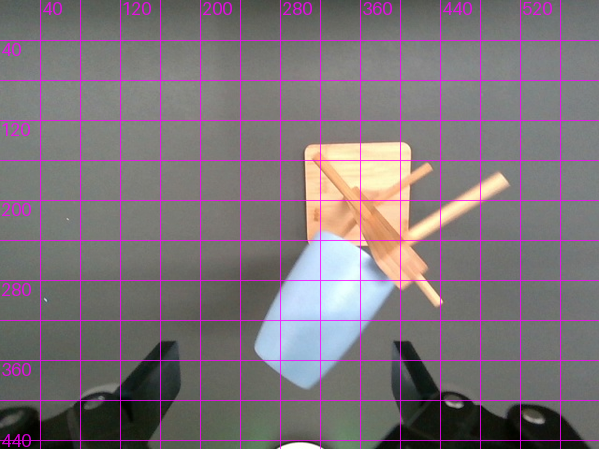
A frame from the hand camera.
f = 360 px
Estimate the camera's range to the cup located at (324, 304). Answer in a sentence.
Measured from the camera, the cup located at (324, 304) is 263 millimeters away.
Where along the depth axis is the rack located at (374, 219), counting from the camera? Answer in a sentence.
Relative to the camera, the rack located at (374, 219) sits at a depth of 334 millimeters.
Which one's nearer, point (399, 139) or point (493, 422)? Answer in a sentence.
Between point (399, 139) and point (493, 422), the one that comes first in depth is point (493, 422).
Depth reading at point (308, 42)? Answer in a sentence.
In camera coordinates, point (308, 42) has a depth of 527 millimeters.
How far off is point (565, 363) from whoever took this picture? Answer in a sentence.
Judging by eye, point (565, 363) is 617 millimeters from the camera.
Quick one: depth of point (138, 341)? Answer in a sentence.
From the lens, point (138, 341) is about 640 millimeters away.
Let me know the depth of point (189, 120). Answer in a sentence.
From the lens, point (189, 120) is about 557 millimeters away.
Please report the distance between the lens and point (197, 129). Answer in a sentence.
Point (197, 129) is at a depth of 560 millimeters.
